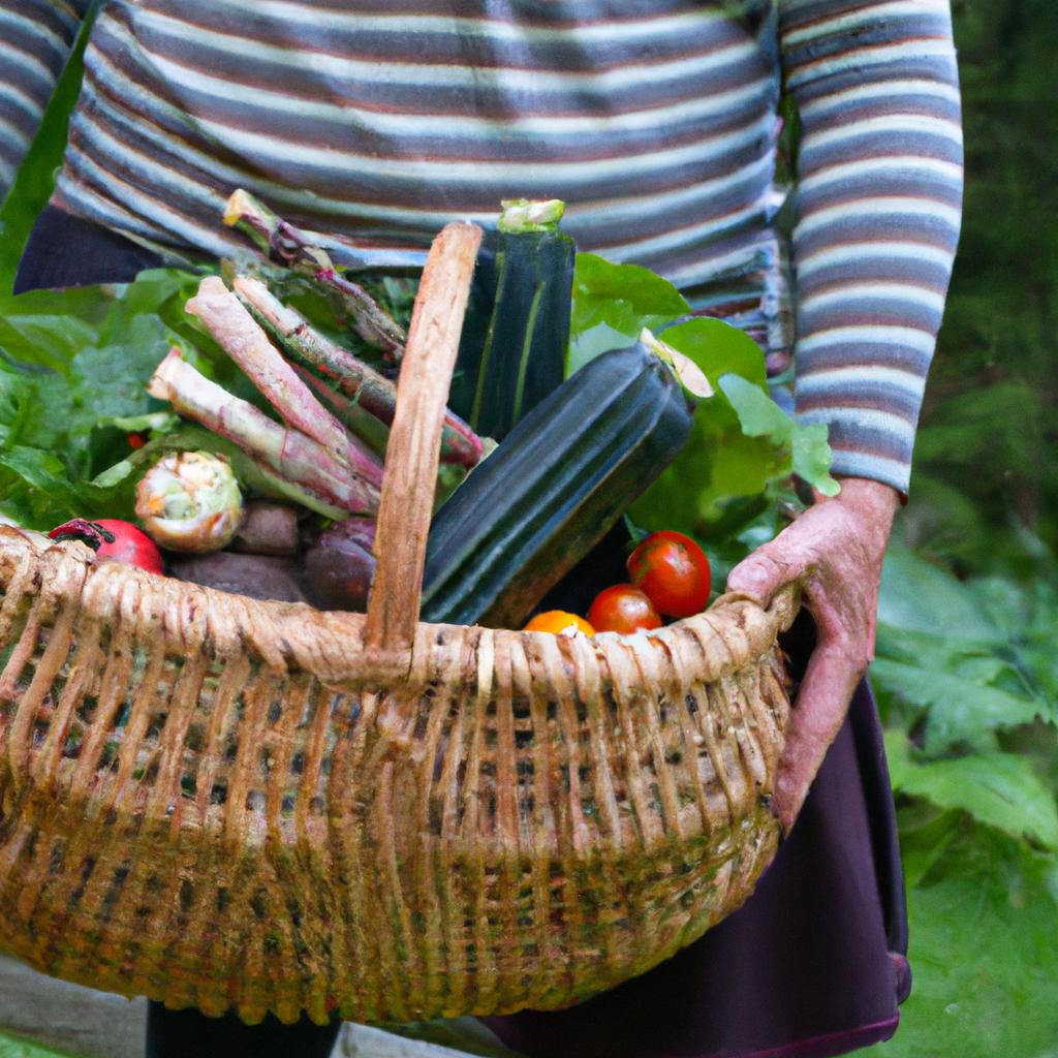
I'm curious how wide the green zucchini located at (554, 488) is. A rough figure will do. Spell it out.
seventy-three millimetres
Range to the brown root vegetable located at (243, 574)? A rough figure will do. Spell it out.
nine hundred seventy-two millimetres
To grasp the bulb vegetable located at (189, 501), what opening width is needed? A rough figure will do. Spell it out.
fifty-nine millimetres
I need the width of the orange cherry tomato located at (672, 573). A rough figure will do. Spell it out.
thirty-nine millimetres
